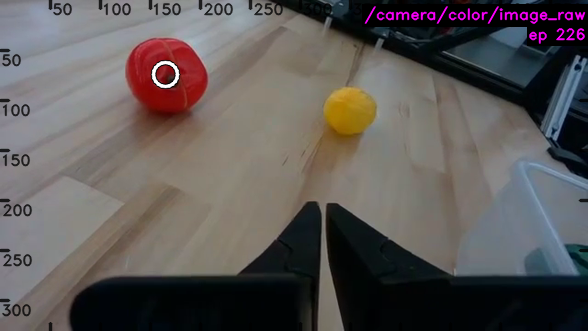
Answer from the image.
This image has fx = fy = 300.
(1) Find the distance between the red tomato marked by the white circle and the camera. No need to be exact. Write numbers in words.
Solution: Two hundred eighteen millimetres
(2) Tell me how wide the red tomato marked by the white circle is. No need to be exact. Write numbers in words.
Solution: Fifty-eight millimetres
